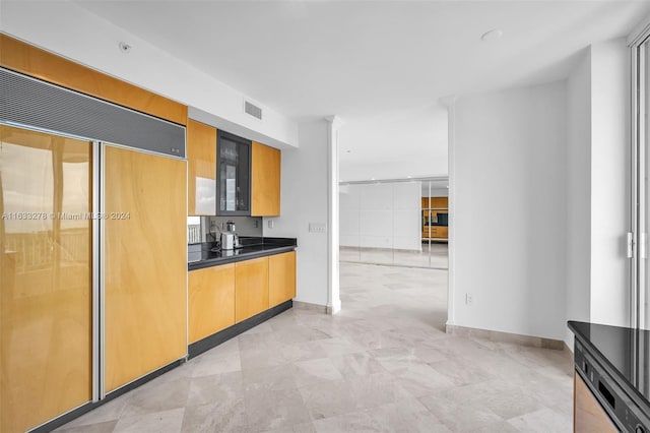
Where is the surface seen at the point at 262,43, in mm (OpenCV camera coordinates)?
(-483, -1340, 2395)

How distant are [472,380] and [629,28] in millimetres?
2850

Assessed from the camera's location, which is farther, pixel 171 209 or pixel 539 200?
pixel 539 200

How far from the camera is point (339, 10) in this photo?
2.02 metres

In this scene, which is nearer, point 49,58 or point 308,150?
point 49,58

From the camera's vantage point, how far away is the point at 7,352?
1649 millimetres

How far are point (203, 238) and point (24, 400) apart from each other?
223 centimetres

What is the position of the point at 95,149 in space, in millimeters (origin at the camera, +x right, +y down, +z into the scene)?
(-1525, -443, 2061)

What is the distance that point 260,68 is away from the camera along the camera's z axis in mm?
2807

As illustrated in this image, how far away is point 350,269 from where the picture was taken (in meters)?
7.68

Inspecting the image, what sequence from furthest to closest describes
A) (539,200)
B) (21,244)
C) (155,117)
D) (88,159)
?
(539,200) > (155,117) > (88,159) > (21,244)

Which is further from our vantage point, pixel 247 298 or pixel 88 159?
pixel 247 298

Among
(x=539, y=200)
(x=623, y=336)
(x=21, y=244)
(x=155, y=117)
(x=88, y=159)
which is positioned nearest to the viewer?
(x=623, y=336)

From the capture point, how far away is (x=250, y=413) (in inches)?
81.4

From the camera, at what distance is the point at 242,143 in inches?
154

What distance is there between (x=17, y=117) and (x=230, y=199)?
217 cm

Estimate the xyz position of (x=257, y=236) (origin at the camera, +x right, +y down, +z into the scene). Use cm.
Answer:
(-102, 30, 468)

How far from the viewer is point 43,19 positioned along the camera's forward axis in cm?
178

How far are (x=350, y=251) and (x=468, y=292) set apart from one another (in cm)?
574

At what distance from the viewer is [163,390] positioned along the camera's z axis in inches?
91.4

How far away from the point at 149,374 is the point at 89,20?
2553 mm

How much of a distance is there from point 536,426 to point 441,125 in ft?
12.7

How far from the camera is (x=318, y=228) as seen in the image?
429 centimetres
